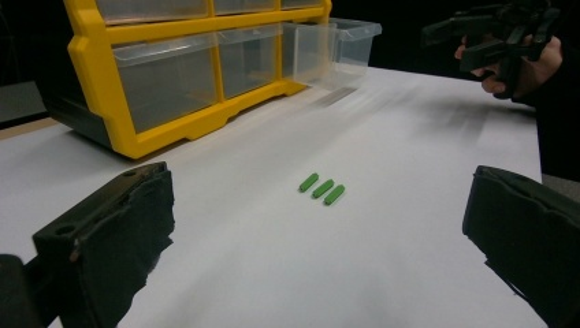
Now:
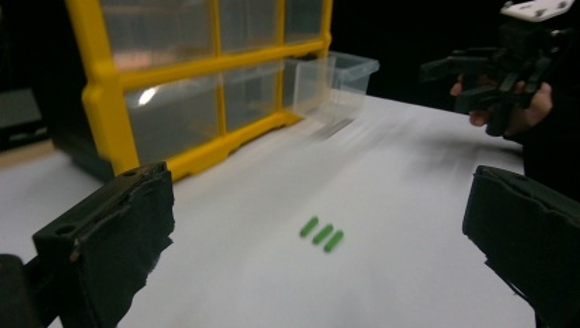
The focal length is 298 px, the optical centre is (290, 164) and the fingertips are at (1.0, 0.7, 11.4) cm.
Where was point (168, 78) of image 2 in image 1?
[160, 35]
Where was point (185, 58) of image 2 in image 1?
[176, 16]
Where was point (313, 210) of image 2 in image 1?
[313, 168]
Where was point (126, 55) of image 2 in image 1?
[113, 6]
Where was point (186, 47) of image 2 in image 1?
[178, 6]
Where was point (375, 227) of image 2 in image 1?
[378, 182]
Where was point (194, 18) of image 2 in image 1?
out of view
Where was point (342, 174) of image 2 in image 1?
[344, 136]
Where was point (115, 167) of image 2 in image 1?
[107, 124]
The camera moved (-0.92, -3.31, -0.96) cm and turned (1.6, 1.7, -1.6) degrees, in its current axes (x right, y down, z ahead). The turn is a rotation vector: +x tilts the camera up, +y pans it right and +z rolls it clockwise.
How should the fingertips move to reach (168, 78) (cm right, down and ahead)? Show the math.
Same point in image 1: (160, 35)
Lens distortion: small
Corrected for the turn = (160, 35) rotated by (-1.6, -1.7, 1.6) degrees = (155, 39)
Shift in y = 39 - 78 = -39 px
Pixels from centre = 39 - 164 = -125 px
Depth = (focal length × move down - pixels from centre × move ahead) / shift = (298 × (-3.31) - (-125) × (-0.96)) / (-39) = (-986.38 - 120) / (-39) = -1106.38 / (-39) = 28.4 cm
Right of the camera = (x - centre x) × depth / focal length = (168 - 290) × 28.4 / 298 = -11.6 cm
Down from the camera = (y - centre y) × depth / focal length = (78 - 164) × 28.4 / 298 = -8.2 cm
From the fingertips = (right, down, depth) - fingertips = (-11.6, -8.2, 28.4) - (1.0, 0.7, 11.4) = (-12.6, -8.9, 17.0) cm
If I closed now, would that point be between the fingertips? no
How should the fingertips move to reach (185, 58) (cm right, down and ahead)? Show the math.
Same point in image 1: (176, 16)
Lens distortion: small
Corrected for the turn = (176, 16) rotated by (-1.6, -1.7, 1.6) degrees = (171, 21)
Shift in y = 21 - 58 = -37 px
Pixels from centre = 21 - 164 = -143 px
Depth = (focal length × move down - pixels from centre × move ahead) / shift = (298 × (-3.31) - (-143) × (-0.96)) / (-37) = (-986.38 - 137.28) / (-37) = -1123.66 / (-37) = 30.4 cm
Right of the camera = (x - centre x) × depth / focal length = (185 - 290) × 30.4 / 298 = -10.7 cm
Down from the camera = (y - centre y) × depth / focal length = (58 - 164) × 30.4 / 298 = -10.8 cm
From the fingertips = (right, down, depth) - fingertips = (-10.7, -10.8, 30.4) - (1.0, 0.7, 11.4) = (-11.7, -11.5, 19.0) cm
If I closed now, would that point be between the fingertips? no
